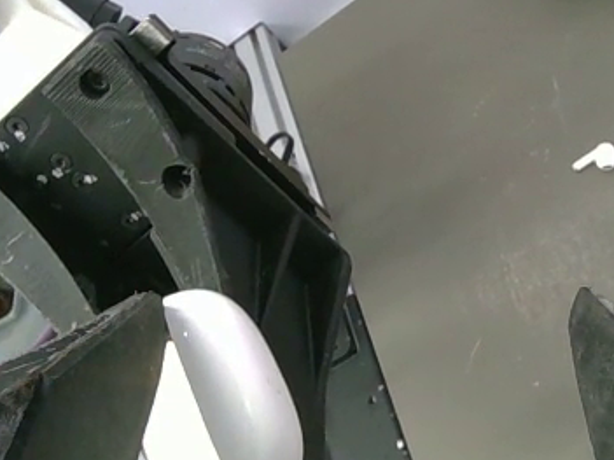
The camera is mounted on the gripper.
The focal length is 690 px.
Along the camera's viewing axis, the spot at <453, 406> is 47.0 cm out.
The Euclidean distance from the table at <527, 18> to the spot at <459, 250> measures 21.3 cm.
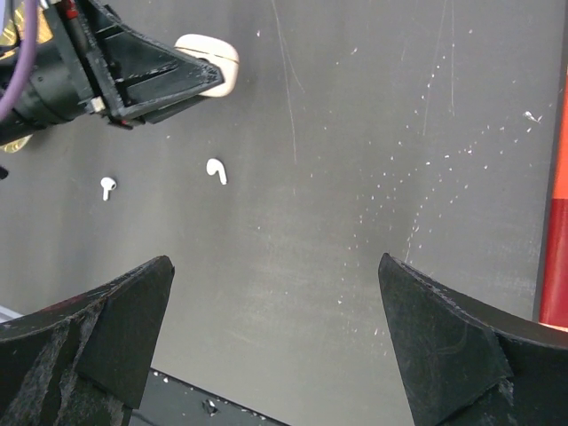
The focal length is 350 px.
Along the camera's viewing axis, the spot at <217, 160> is 39.3 cm out.
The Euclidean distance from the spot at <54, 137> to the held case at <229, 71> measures 39.0 cm.
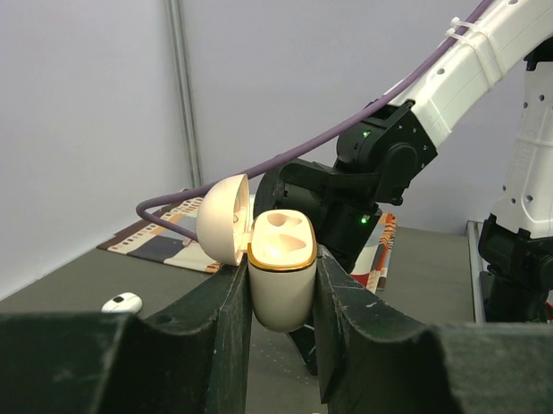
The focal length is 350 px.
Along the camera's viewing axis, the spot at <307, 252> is 11.0 cm out.
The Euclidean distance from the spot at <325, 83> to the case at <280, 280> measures 74.7 cm.
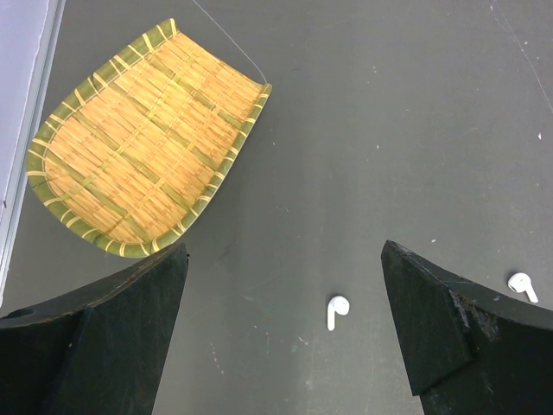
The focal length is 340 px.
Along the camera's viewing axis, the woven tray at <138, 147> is 33.0 cm out.
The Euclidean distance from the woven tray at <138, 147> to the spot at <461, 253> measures 33.0 cm.
